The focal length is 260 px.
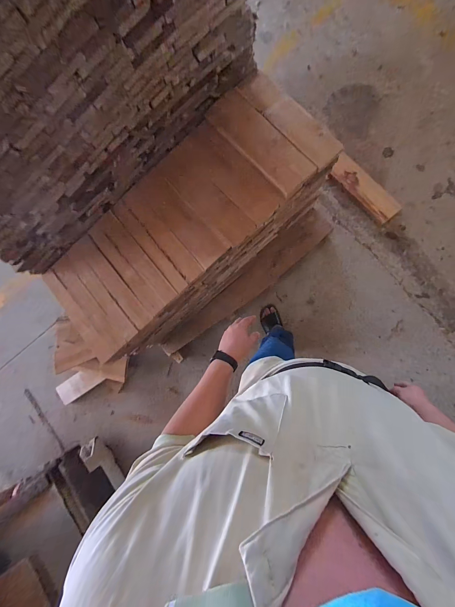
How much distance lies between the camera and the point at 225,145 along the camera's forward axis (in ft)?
3.294

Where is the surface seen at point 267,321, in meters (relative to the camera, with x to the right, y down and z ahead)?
(0.222, 0.101, 1.466)

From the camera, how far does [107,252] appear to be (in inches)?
41.96

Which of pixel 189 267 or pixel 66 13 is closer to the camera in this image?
pixel 66 13

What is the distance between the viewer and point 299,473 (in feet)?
0.809

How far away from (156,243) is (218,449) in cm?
89.7

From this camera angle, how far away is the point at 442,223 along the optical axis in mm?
1391

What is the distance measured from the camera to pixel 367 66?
1.485m

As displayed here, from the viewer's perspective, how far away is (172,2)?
67.7 cm

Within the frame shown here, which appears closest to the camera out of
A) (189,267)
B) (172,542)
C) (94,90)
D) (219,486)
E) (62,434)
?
(172,542)

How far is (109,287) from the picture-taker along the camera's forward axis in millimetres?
1056

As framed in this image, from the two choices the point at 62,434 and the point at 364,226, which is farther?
the point at 62,434

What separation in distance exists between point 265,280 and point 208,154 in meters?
0.684

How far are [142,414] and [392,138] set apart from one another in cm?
211.0

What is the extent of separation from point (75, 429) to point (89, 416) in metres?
0.128

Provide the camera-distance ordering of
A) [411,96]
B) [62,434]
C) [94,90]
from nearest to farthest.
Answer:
[94,90]
[411,96]
[62,434]

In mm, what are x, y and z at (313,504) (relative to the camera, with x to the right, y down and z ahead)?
(68, 158, 206)

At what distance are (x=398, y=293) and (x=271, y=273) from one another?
68.0 cm

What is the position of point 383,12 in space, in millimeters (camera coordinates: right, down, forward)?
(891, -1656, 1490)

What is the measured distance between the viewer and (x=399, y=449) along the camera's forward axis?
0.867ft

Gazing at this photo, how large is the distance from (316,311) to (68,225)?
1.228m

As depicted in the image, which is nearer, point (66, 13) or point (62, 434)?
point (66, 13)

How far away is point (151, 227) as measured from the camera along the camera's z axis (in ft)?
3.477
